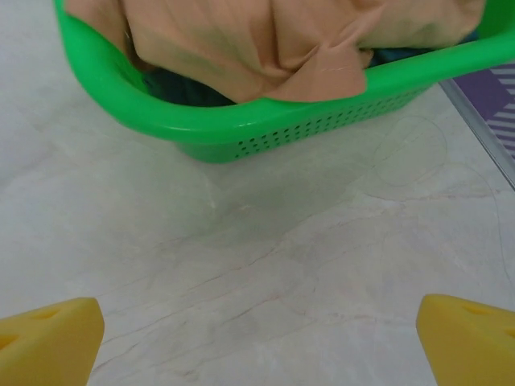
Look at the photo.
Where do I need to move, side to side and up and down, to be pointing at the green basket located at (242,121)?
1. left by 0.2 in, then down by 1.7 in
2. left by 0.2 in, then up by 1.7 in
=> 2
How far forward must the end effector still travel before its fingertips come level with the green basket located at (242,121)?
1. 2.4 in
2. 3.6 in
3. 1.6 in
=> 1
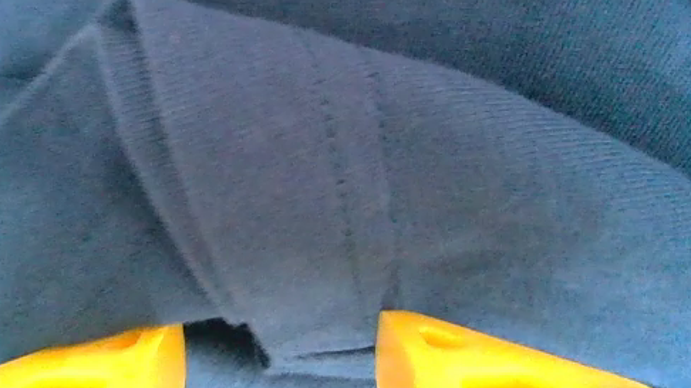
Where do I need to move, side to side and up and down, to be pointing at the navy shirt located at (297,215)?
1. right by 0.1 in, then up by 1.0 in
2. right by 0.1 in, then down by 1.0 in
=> 1
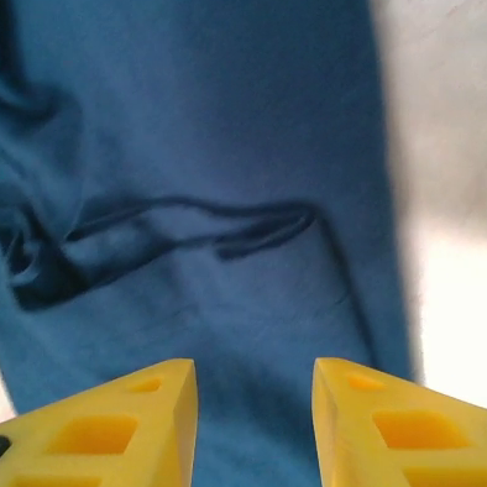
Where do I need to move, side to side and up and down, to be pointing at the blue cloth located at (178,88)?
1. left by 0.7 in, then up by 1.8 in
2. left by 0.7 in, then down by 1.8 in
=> 1
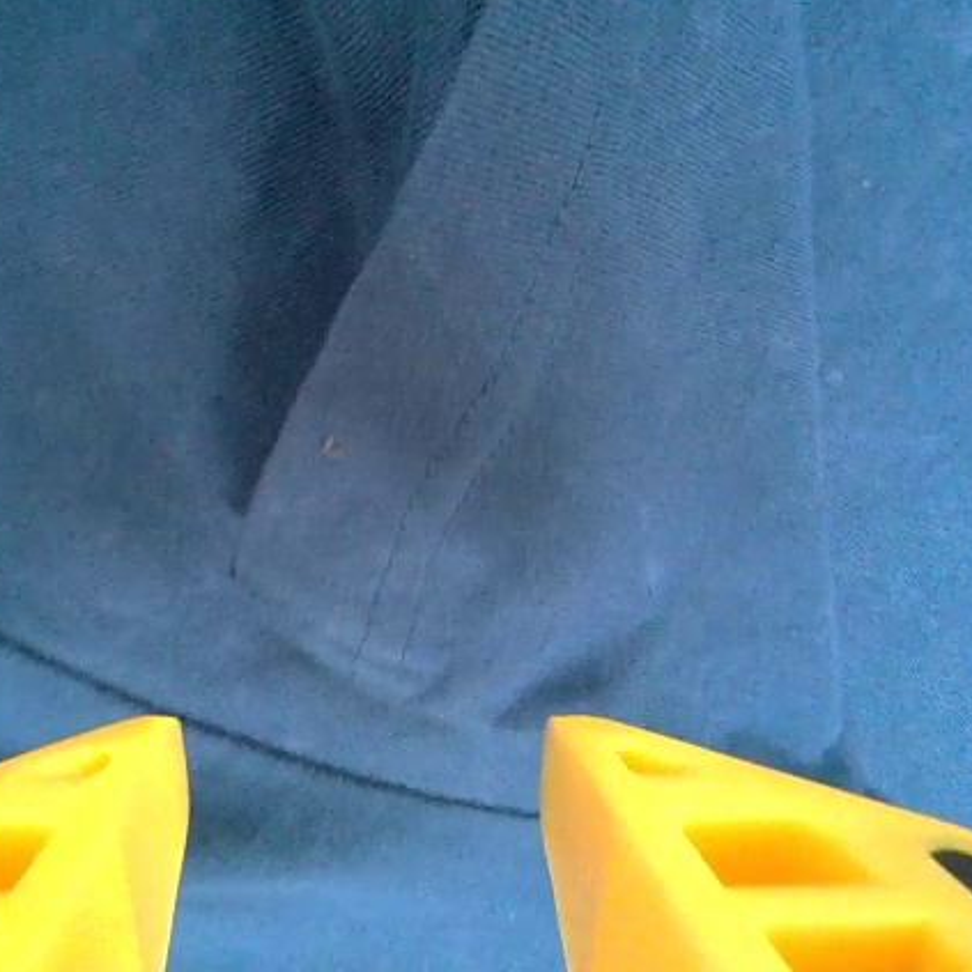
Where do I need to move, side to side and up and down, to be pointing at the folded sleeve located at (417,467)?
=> right by 0.3 in, then up by 0.6 in
